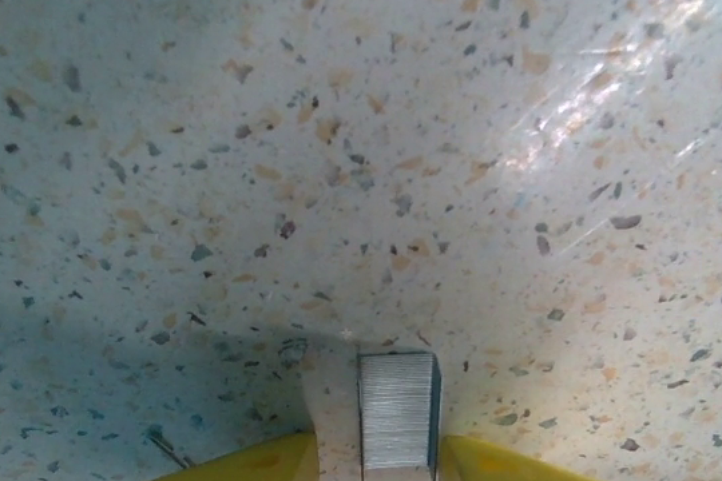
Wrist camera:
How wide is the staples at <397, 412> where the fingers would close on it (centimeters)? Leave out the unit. 1.3
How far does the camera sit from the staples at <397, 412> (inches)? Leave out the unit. 3.5
